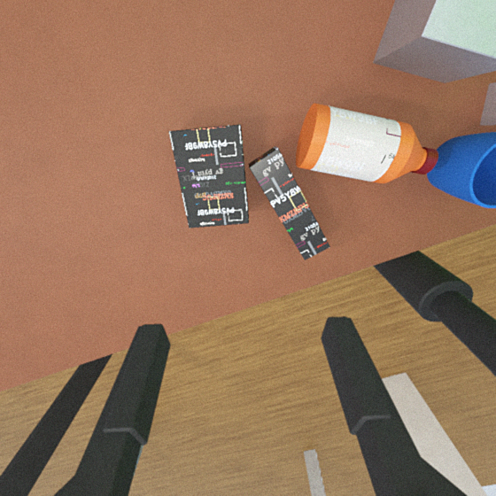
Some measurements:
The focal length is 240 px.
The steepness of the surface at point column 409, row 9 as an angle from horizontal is 90 deg.
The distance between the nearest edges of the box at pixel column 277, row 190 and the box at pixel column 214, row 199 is 0.2 inches.
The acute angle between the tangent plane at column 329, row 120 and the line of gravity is 55 deg.
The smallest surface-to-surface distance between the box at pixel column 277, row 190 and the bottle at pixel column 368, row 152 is 0.4 inches.
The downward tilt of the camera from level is 64 deg.
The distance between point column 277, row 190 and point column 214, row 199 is 3.2 inches.
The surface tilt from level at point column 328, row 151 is 18 deg.
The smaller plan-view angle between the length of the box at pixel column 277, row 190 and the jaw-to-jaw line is 59 deg.
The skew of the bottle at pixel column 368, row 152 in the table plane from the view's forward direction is 79 deg.
